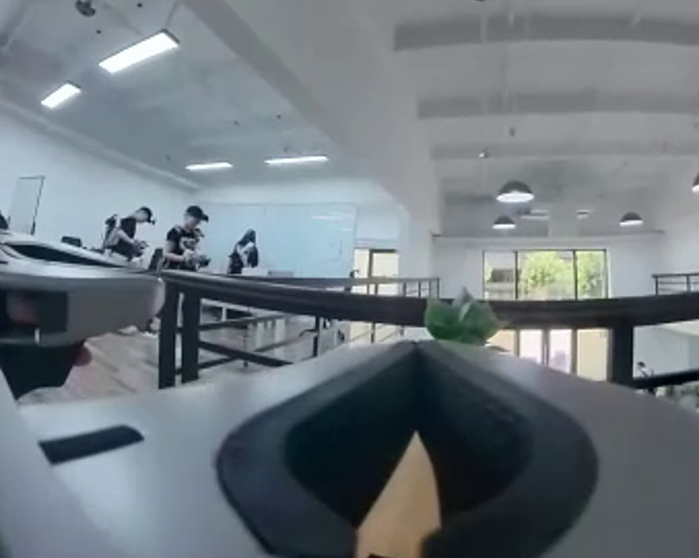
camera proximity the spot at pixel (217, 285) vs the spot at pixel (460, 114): The spot at pixel (217, 285)
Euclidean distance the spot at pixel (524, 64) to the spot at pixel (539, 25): 0.47 m
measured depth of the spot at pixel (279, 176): 5.42 m
